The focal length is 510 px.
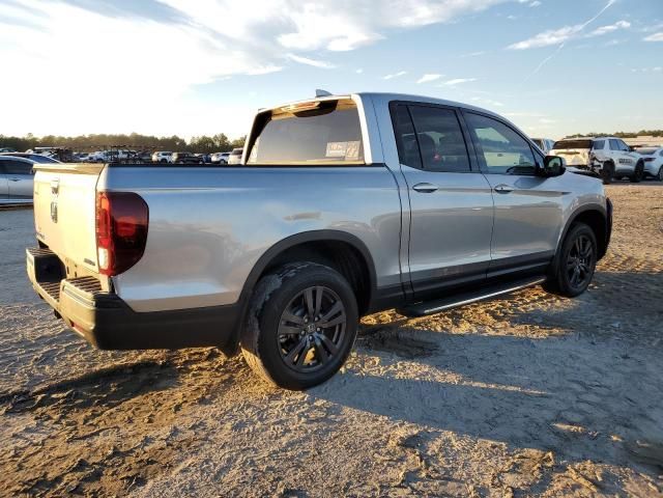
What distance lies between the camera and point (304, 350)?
3258 millimetres

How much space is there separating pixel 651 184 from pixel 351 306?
873 inches

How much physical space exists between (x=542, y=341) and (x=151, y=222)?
123 inches

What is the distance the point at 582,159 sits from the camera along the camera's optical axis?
18688 mm

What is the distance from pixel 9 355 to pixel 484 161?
4036 millimetres

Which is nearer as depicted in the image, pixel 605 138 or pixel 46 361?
pixel 46 361

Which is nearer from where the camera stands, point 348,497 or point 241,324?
point 348,497

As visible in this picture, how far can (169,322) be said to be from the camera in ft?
9.02

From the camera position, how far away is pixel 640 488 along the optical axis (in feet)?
7.61

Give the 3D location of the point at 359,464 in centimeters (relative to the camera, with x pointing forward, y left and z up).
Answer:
(251, -14, -105)

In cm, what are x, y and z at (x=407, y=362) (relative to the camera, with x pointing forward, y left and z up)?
(371, -55, -82)

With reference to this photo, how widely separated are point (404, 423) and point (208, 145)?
246ft

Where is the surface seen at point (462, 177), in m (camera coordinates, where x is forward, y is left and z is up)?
(4.09, -1.04, 0.56)

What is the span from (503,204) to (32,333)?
4082 mm

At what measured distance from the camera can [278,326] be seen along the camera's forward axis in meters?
3.08

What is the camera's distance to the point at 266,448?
8.73ft

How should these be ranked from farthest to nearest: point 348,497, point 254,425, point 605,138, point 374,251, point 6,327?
1. point 605,138
2. point 6,327
3. point 374,251
4. point 254,425
5. point 348,497

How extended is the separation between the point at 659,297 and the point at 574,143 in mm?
15643

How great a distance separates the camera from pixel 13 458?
2.55 metres

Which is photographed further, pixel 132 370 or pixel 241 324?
pixel 132 370

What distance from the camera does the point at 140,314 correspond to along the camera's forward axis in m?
2.66

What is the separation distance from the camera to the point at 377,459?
2.55m

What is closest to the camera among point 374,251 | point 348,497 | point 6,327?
point 348,497
